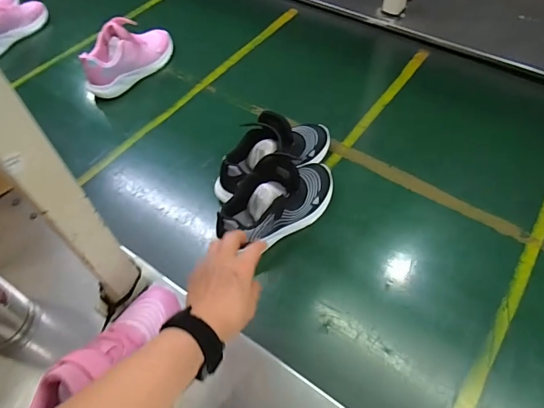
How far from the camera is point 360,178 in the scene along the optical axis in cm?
69.9

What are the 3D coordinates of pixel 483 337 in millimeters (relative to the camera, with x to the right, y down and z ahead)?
(294, 185, 561)

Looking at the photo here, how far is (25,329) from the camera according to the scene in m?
0.548

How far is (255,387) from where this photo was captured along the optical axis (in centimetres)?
50.2

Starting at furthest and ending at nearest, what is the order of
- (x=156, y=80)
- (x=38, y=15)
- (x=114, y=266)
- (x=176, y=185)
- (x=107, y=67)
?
1. (x=38, y=15)
2. (x=156, y=80)
3. (x=107, y=67)
4. (x=176, y=185)
5. (x=114, y=266)

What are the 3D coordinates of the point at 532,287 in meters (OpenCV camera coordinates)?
(0.383, 0.123, 0.591)

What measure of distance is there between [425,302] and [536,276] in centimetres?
16.6

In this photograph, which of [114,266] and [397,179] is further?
[397,179]

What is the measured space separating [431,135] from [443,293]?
20.31 inches

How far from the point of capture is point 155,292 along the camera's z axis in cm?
54.1

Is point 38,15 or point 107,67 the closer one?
point 107,67

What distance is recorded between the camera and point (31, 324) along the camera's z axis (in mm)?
557

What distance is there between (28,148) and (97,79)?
0.550m

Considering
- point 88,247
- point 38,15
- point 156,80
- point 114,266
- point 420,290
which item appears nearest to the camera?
point 88,247

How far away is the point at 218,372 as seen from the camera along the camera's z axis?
1.664 feet

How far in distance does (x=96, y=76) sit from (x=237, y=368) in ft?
2.073

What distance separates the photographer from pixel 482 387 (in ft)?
1.723

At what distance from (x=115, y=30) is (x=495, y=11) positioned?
3.328 ft

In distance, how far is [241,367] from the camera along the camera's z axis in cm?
51.0

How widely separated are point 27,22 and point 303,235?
890 mm

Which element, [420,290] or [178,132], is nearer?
[420,290]

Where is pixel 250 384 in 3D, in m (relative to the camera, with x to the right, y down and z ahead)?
(-0.027, 0.225, 0.504)

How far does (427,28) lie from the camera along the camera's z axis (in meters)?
1.182
